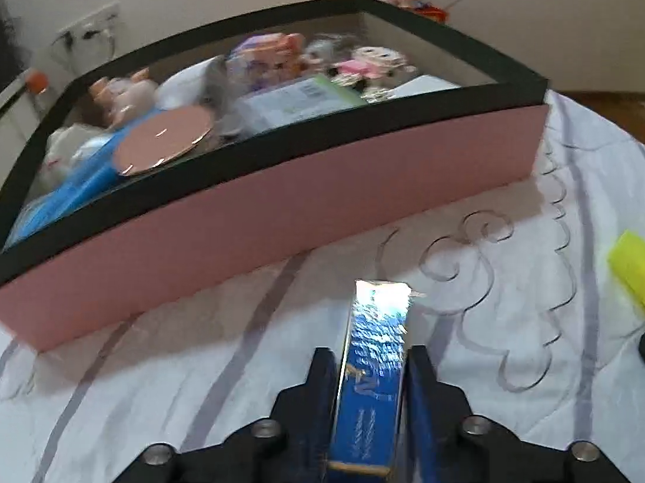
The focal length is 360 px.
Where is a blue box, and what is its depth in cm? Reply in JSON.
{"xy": [372, 379], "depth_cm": 10.0}
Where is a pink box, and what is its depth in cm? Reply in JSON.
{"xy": [281, 226], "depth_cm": 13.1}
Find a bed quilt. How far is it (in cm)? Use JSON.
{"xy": [199, 408], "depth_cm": 10.4}
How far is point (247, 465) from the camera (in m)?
0.064
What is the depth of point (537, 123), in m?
0.145
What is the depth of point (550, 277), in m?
0.130
